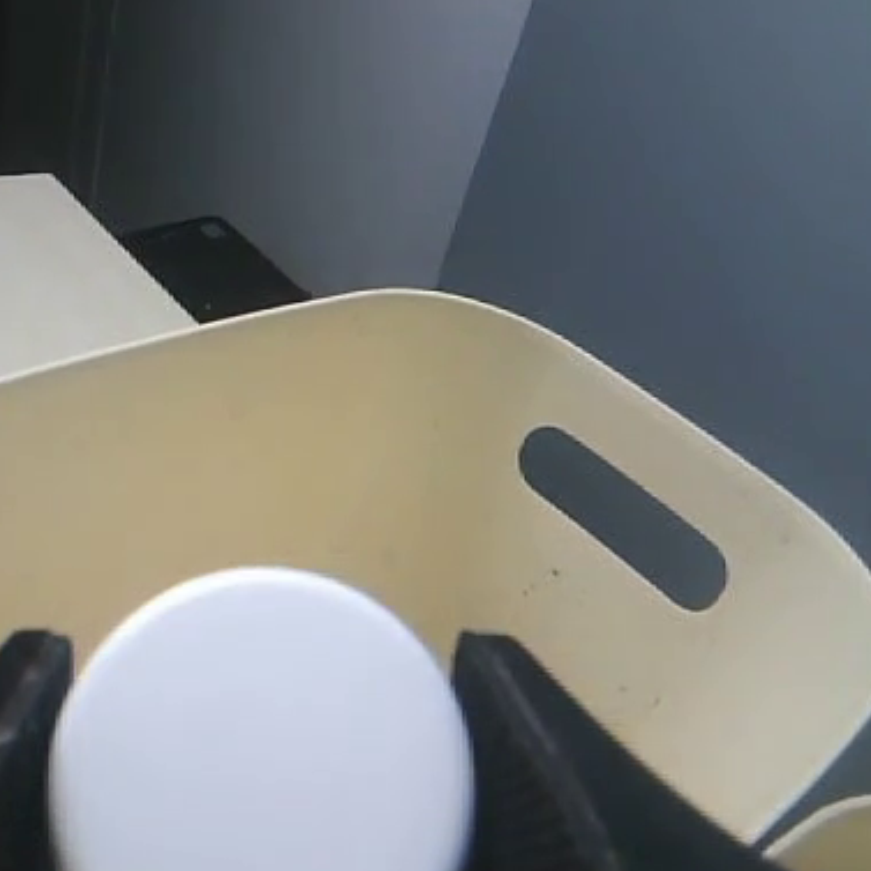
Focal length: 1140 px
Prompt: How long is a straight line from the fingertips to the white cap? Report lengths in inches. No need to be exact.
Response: roughly 1 inch

